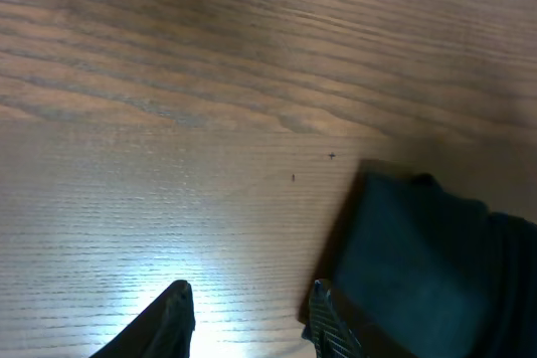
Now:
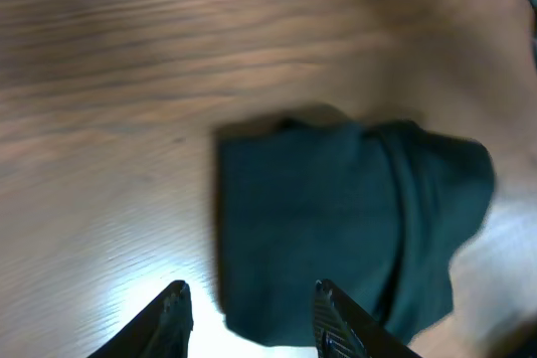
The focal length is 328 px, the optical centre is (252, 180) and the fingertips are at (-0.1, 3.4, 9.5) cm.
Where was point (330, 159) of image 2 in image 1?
[460, 228]
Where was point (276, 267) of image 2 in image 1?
[382, 306]
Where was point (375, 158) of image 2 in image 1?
[496, 242]
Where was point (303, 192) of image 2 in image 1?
[427, 248]
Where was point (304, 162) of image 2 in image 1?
[437, 222]
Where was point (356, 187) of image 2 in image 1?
[472, 261]
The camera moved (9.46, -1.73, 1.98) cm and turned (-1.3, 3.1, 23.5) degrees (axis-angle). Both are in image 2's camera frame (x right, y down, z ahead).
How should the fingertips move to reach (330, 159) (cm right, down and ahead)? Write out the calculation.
Match in image 1: (460, 228)
Lens distortion: small
Without the rotation = (460, 228) rotated by (1.3, -3.1, -23.5) degrees = (437, 139)
Shift in x = 437 - 330 = 107 px
Pixels from centre = 437 - 252 = 185 px
Depth = (focal length * move right - pixels from centre * move ahead) / shift = (328 * 9.46 - 185 * 1.98) / 107 = (3102.88 - 366.3) / 107 = 2736.58 / 107 = 25.6 cm
Right of the camera = (x - centre x) * depth / focal length = (330 - 252) * 25.6 / 328 = 6.1 cm
Down from the camera = (y - centre y) * depth / focal length = (159 - 180) * 25.6 / 328 = -1.6 cm
Offset = (right, down, depth) - fingertips = (6.1, -1.6, 25.6) - (-0.1, 3.4, 9.5) = (6.2, -5.0, 16.1) cm
Between the fingers? no
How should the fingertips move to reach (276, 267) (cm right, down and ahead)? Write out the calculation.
Match in image 1: (382, 306)
Lens distortion: small
Without the rotation = (382, 306) rotated by (1.3, -3.1, -23.5) degrees = (398, 238)
Shift in x = 398 - 276 = 122 px
Pixels from centre = 398 - 252 = 146 px
Depth = (focal length * move right - pixels from centre * move ahead) / shift = (328 * 9.46 - 146 * 1.98) / 122 = (3102.88 - 289.08) / 122 = 2813.8 / 122 = 23.1 cm
Right of the camera = (x - centre x) * depth / focal length = (276 - 252) * 23.1 / 328 = 1.7 cm
Down from the camera = (y - centre y) * depth / focal length = (267 - 180) * 23.1 / 328 = 6.1 cm
Offset = (right, down, depth) - fingertips = (1.7, 6.1, 23.1) - (-0.1, 3.4, 9.5) = (1.8, 2.7, 13.6) cm
Between the fingers? no
